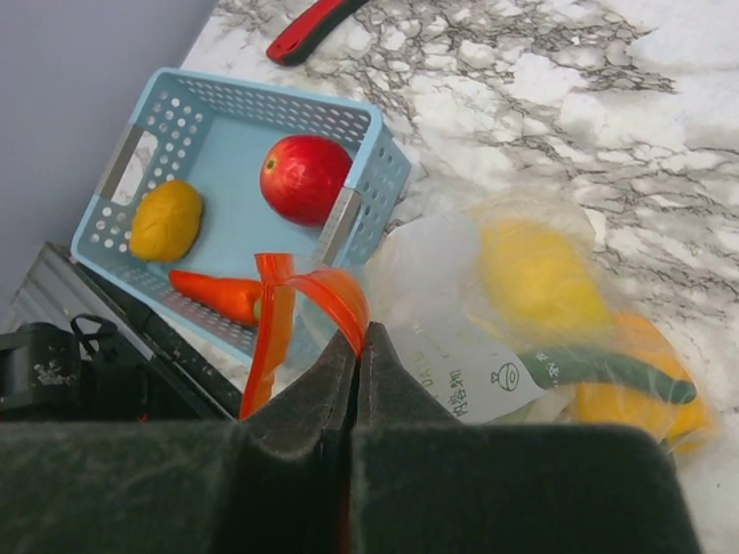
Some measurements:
Question: Which of the surface at (141,13) and the surface at (338,111) is the camera farther from?
Answer: surface at (141,13)

Question: Which is at less depth: the surface at (513,49) or the surface at (674,316)?
Answer: surface at (674,316)

Question: How far into the scene is the surface at (691,280), counting from the camera in metres? Round it.
Answer: 0.33

